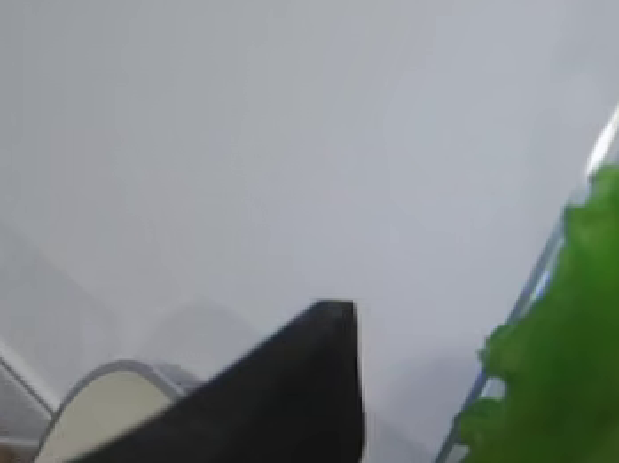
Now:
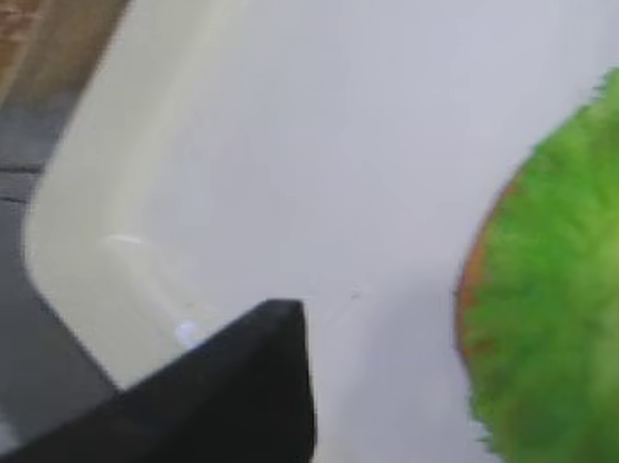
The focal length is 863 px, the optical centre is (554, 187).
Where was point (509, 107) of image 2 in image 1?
out of view
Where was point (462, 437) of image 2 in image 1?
out of view
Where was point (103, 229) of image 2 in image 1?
out of view
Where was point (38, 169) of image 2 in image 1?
out of view
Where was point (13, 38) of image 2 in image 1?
out of view
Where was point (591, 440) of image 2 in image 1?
out of view
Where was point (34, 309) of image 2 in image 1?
out of view
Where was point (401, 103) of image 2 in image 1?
out of view
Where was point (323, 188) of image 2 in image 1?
out of view
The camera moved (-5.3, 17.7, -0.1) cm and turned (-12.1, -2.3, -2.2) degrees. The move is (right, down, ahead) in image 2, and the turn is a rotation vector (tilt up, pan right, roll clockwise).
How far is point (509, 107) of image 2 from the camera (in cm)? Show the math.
Same point in image 1: out of view, so can't triangulate
Depth by eye ≈ 24.6 cm
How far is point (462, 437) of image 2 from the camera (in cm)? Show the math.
Same point in image 1: out of view, so can't triangulate
Depth by eye ≈ 23.8 cm
